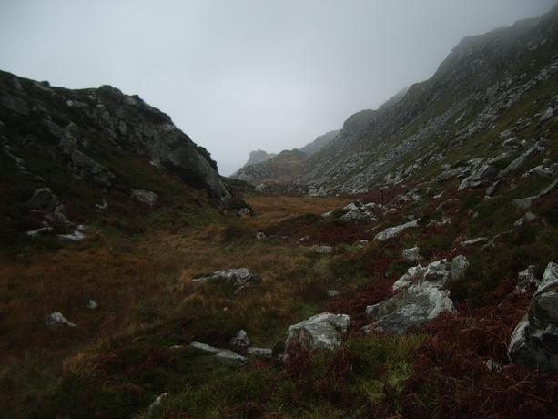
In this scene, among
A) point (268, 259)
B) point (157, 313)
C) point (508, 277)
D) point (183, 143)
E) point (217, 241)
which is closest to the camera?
point (508, 277)

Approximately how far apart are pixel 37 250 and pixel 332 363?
1690 cm

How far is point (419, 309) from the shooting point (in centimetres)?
703

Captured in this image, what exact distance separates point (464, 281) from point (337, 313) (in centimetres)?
346

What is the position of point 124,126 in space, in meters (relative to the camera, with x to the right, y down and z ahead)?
(-20.63, -11.10, 41.59)

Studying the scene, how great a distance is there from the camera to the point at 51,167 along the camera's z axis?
2602cm

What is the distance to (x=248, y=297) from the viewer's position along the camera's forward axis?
37.7ft

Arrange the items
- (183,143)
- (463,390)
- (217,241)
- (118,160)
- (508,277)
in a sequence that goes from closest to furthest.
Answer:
(463,390), (508,277), (217,241), (118,160), (183,143)

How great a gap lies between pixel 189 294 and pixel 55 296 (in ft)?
15.1

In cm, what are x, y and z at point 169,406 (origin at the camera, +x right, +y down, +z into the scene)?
(-178, 321, 508)

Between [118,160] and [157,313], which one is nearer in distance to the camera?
[157,313]

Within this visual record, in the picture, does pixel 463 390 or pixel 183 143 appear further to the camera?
pixel 183 143

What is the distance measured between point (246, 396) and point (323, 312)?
4359mm

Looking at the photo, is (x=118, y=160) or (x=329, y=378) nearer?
(x=329, y=378)

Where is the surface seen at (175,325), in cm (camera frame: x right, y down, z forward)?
(-298, 334, 897)

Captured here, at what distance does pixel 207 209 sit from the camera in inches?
1369

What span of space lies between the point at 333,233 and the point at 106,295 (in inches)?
572

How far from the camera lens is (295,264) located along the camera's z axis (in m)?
15.5

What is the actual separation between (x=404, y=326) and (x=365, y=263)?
24.2 ft

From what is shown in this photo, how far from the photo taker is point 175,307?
428 inches

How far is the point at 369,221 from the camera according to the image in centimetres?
2389

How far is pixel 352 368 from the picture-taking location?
5.04 m

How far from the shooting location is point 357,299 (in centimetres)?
998
